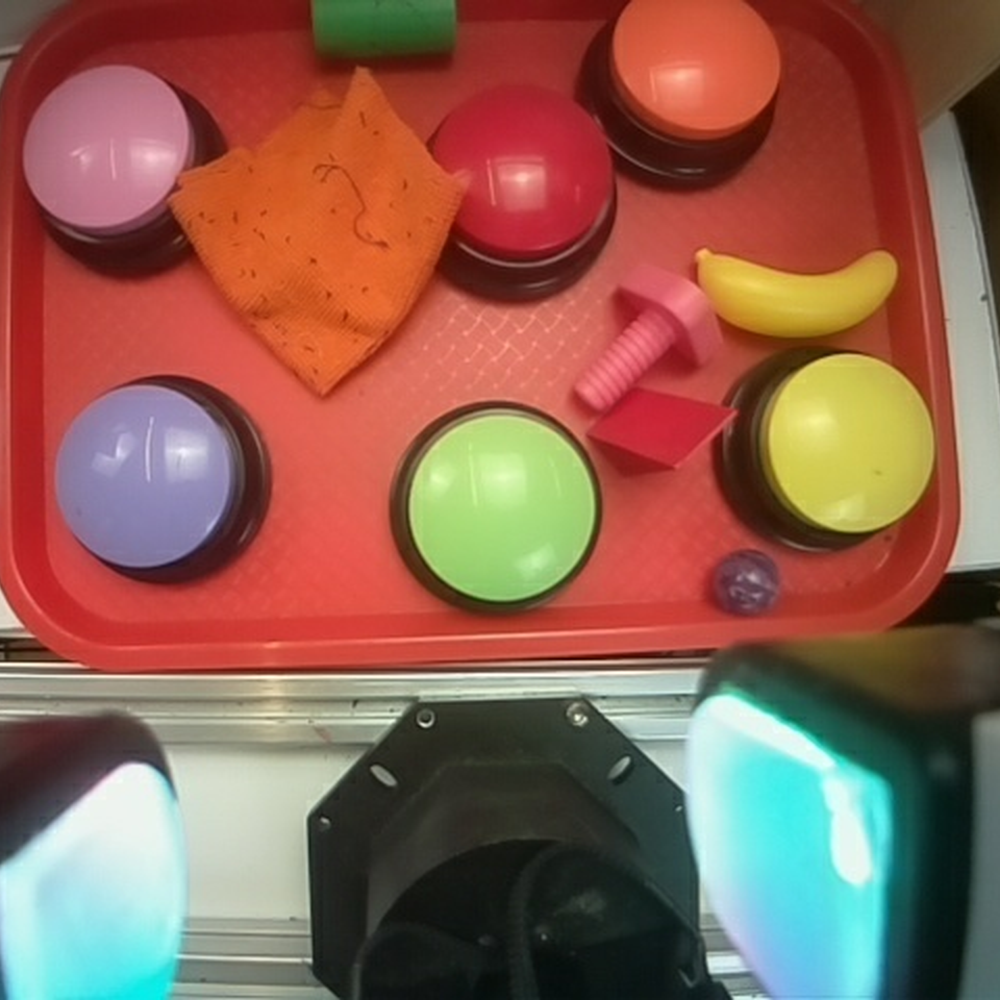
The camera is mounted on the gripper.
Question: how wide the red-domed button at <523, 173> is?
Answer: 0.059 m

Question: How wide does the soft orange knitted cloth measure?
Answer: 0.100 m

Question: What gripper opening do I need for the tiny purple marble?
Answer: 0.027 m

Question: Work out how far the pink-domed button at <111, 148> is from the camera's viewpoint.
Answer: 0.262 m

